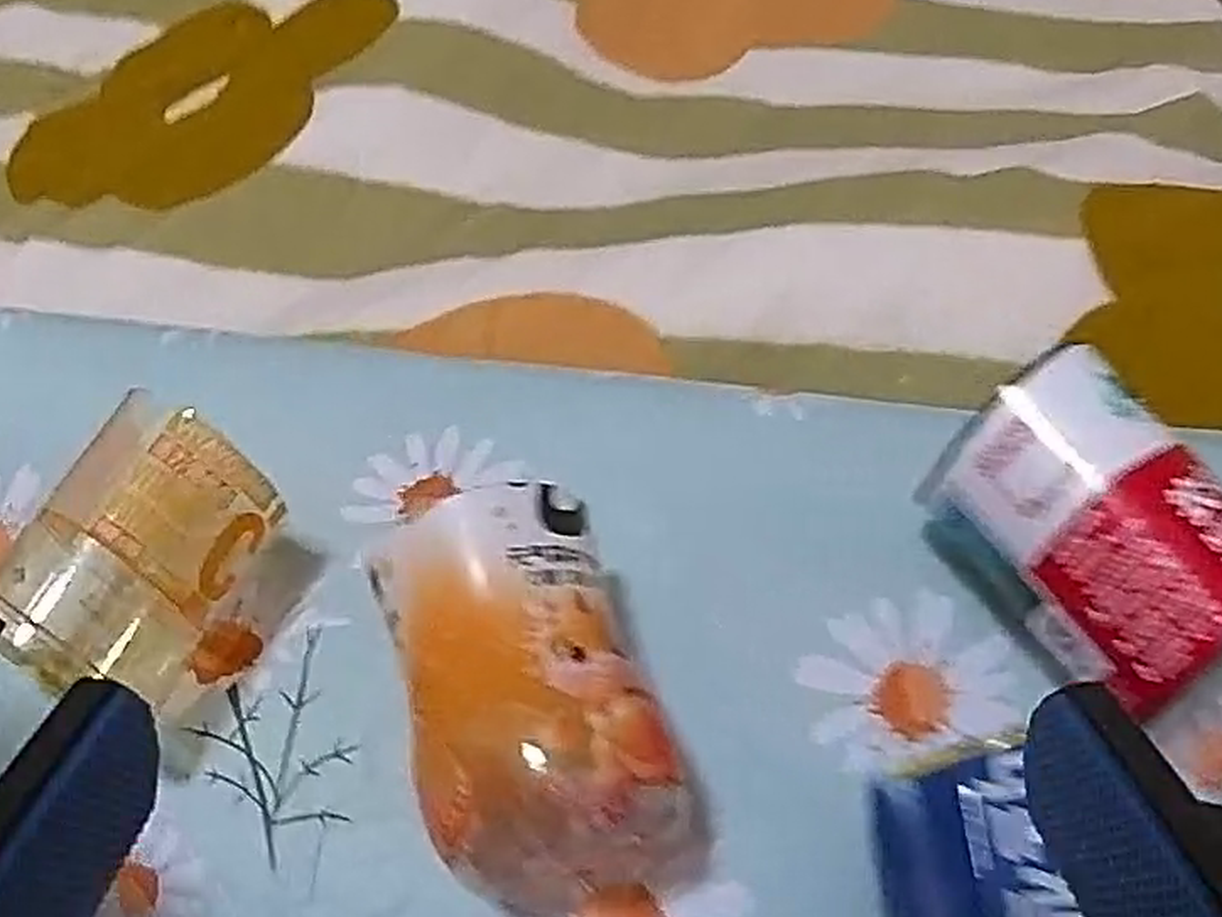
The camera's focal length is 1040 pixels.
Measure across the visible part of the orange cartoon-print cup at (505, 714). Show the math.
Actual span ≈ 5.3 cm
Endpoints: (414, 751), (635, 662)
Span in the image = √((635 - 414)² + (751 - 662)²) = 238 px
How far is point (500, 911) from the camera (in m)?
0.24
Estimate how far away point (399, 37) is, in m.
0.67
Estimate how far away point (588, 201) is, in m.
0.60
